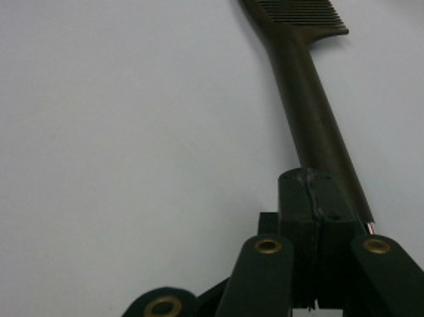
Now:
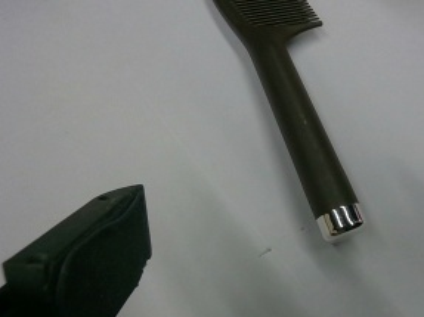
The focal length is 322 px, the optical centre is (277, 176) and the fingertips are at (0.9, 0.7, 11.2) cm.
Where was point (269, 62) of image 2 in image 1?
[288, 61]
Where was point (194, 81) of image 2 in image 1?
[205, 80]
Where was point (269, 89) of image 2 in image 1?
[284, 87]
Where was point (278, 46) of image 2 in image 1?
[298, 43]
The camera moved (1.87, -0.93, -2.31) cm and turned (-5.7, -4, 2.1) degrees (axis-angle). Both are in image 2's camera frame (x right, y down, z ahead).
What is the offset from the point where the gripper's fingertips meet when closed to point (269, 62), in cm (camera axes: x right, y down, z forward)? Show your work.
In image 1: (288, 61)
Lens distortion: small
Corrected for the turn = (288, 61) rotated by (5.7, 4, -2.1) degrees = (307, 22)
Disparity in y = 22 - 62 = -40 px
Pixels from centre = 22 - 176 = -154 px
Depth = (focal length · move down - pixels from centre · move ahead) / disparity = (322 · (-0.93) - (-154) · (-2.31)) / (-40) = (-299.46 - 355.74) / (-40) = -655.2 / (-40) = 16.4 cm
Right of the camera = (x - centre x) · depth / focal length = (269 - 277) · 16.4 / 322 = -0.4 cm
Down from the camera = (y - centre y) · depth / focal length = (62 - 176) · 16.4 / 322 = -5.8 cm
From the fingertips = (right, down, depth) - fingertips = (-0.4, -5.8, 16.4) - (0.9, 0.7, 11.2) = (-1.3, -6.5, 5.2) cm
Between the fingers? no
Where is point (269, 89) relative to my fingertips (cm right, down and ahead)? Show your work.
In image 1: (284, 87)
Lens distortion: small
Corrected for the turn = (284, 87) rotated by (5.7, 4, -2.1) degrees = (303, 50)
Disparity in y = 50 - 89 = -39 px
Pixels from centre = 50 - 176 = -126 px
Depth = (focal length · move down - pixels from centre · move ahead) / disparity = (322 · (-0.93) - (-126) · (-2.31)) / (-39) = (-299.46 - 291.06) / (-39) = -590.52 / (-39) = 15.1 cm
Right of the camera = (x - centre x) · depth / focal length = (269 - 277) · 15.1 / 322 = -0.4 cm
Down from the camera = (y - centre y) · depth / focal length = (89 - 176) · 15.1 / 322 = -4.1 cm
From the fingertips = (right, down, depth) - fingertips = (-0.4, -4.1, 15.1) - (0.9, 0.7, 11.2) = (-1.3, -4.8, 3.9) cm
Between the fingers? no
